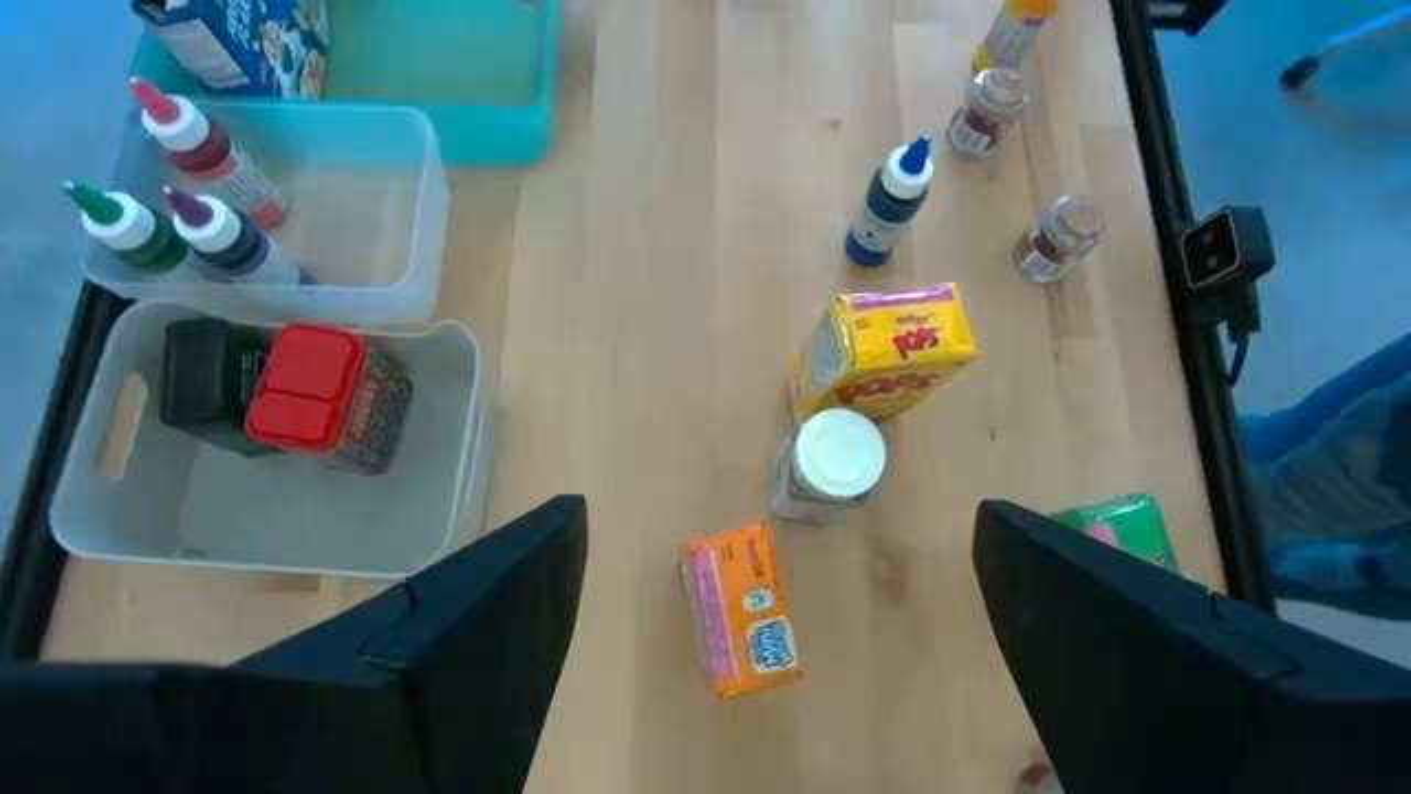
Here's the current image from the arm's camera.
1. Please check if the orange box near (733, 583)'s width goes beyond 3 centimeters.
yes
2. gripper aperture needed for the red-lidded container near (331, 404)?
approx. 8.7 centimeters
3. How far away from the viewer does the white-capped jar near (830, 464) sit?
approx. 35.1 centimeters
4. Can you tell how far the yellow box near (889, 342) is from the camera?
approx. 35.3 centimeters
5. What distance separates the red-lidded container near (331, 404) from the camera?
approx. 36.7 centimeters
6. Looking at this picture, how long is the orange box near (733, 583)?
approx. 6.8 centimeters
